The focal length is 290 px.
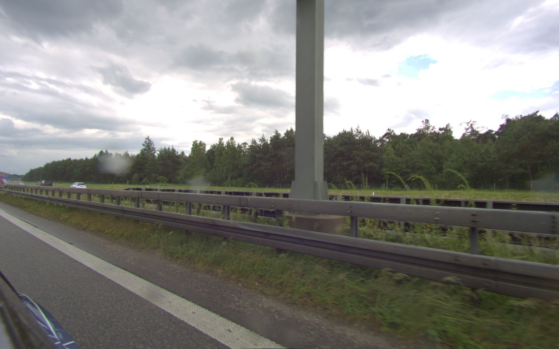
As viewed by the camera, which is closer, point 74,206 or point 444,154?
point 74,206

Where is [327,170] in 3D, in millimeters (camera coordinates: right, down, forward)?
(9974, -489, 55408)

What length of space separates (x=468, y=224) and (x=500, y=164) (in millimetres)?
44855

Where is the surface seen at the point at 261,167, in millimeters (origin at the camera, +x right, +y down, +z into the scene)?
(-3337, -1567, 71995)

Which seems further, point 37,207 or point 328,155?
point 328,155

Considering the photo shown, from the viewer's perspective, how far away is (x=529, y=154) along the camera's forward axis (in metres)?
38.6

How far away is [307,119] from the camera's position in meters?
5.44

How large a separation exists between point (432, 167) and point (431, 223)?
52.9 metres

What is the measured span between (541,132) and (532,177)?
5.73 metres

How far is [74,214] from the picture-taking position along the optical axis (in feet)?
34.0

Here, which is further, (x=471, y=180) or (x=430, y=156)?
(x=430, y=156)

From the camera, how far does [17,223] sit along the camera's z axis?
9.96 m

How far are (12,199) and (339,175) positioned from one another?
44.8 metres

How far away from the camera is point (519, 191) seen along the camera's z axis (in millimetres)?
34902

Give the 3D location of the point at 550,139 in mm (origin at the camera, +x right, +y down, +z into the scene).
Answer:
(36161, -4309, 38191)

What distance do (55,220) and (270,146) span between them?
201 feet

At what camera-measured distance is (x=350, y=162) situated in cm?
5057

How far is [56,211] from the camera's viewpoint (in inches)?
453

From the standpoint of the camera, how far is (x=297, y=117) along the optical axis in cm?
564

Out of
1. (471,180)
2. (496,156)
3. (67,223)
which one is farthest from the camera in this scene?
(496,156)

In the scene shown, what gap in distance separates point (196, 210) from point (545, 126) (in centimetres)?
4529

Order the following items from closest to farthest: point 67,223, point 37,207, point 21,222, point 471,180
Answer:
point 471,180 → point 67,223 → point 21,222 → point 37,207

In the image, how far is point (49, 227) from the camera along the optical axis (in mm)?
9064
